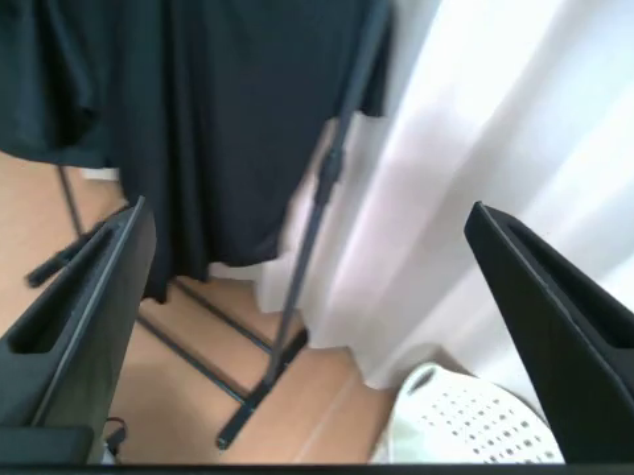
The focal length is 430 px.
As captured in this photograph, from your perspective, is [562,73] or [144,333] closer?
[562,73]

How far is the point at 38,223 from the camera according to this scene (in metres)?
1.313

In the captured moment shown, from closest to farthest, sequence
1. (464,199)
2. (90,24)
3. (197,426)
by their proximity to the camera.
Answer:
(90,24), (464,199), (197,426)

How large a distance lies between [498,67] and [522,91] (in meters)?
0.045

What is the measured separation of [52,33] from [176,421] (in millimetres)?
912

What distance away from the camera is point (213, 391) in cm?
111.1

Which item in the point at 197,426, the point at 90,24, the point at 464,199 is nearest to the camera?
the point at 90,24

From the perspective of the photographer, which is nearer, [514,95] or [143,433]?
[514,95]

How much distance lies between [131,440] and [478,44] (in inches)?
42.43

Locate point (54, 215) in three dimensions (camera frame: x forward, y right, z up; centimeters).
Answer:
(134.9, -87.7, 7.3)

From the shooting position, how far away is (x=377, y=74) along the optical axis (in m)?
0.605

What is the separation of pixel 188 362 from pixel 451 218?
2.578 ft

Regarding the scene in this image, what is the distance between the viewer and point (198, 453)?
3.317 feet

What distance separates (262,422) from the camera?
108.9cm

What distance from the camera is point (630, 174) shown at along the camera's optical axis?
57.3 centimetres

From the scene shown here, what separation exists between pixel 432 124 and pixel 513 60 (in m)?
0.135

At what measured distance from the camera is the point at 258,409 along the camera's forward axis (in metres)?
1.109

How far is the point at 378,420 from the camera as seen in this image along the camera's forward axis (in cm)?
117.0

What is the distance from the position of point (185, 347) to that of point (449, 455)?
2.422 feet

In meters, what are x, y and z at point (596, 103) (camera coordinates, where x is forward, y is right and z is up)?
(0.543, 0.336, 0.162)

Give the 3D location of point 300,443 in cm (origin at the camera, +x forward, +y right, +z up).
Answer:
(108.1, -4.4, -52.5)

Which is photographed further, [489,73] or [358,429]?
[358,429]

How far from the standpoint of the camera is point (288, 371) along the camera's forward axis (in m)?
1.196
